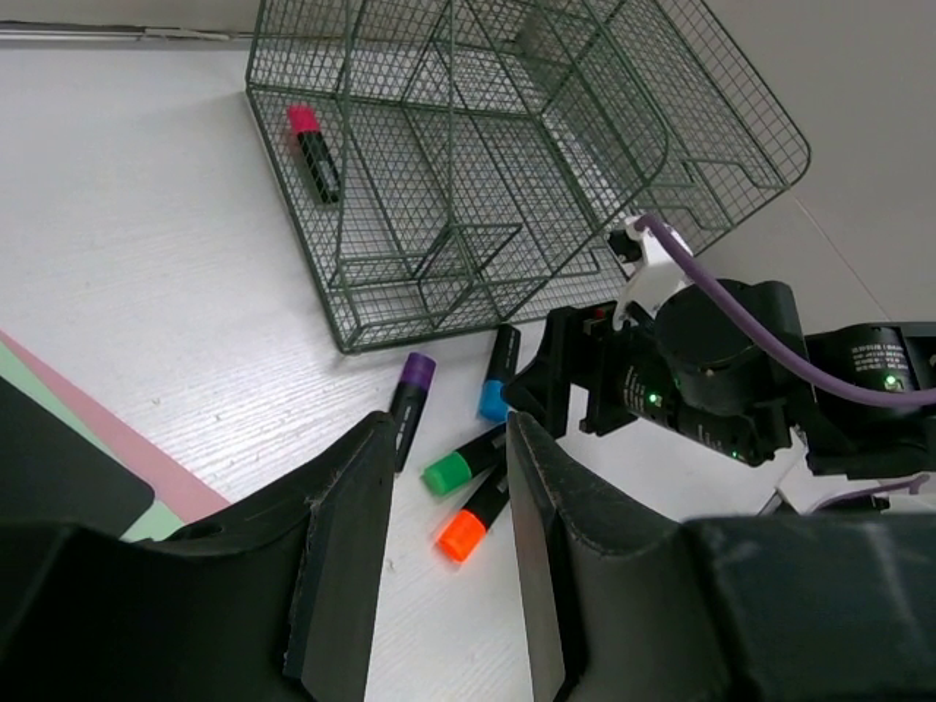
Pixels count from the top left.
(1) What forward distance along the gripper's axis separates the fingertips from the purple-capped highlighter at (411, 394)? Round it.
Solution: Moving straight along its axis, the tool tip reaches the level of the purple-capped highlighter at (411, 394) after 8 inches.
(2) So is the purple-capped highlighter at (411, 394) left of the fingers, or right of them?
Solution: Horizontally, the purple-capped highlighter at (411, 394) is offset from the gripper to the left.
